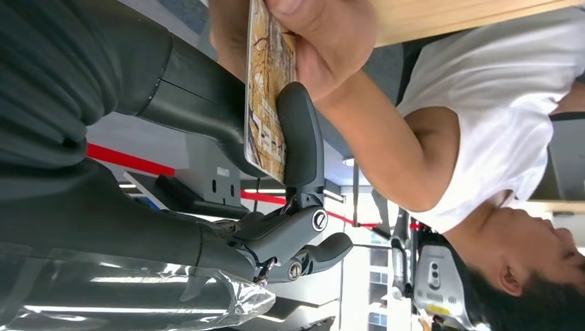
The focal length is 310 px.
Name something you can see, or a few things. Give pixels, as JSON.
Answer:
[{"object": "ID card", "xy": [265, 90]}]

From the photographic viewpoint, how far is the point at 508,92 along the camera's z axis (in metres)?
0.580

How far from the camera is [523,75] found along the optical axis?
585 mm

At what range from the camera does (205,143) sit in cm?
117.6

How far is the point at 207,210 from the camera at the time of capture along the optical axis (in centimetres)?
108.1

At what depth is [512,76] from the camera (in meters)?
0.587
